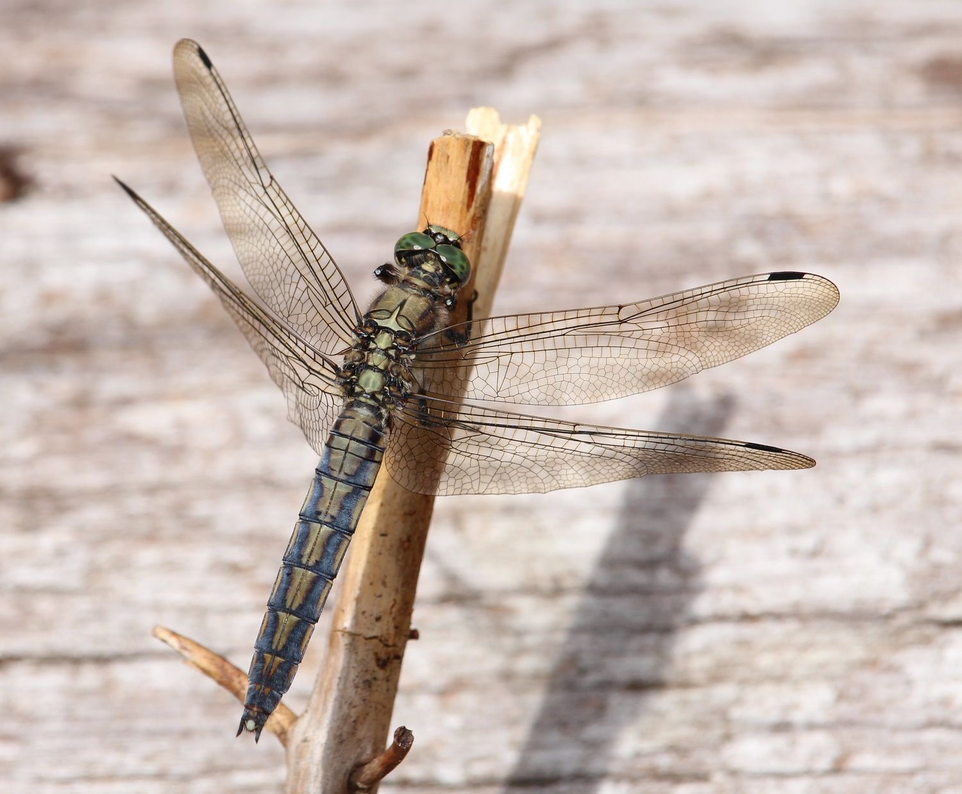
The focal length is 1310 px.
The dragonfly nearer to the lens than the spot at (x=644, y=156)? yes
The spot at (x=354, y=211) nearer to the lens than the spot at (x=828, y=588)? no
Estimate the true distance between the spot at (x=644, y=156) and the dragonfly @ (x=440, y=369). The distance from the spot at (x=644, y=156) to the dragonfly @ (x=440, y=369) is 4.9cm.
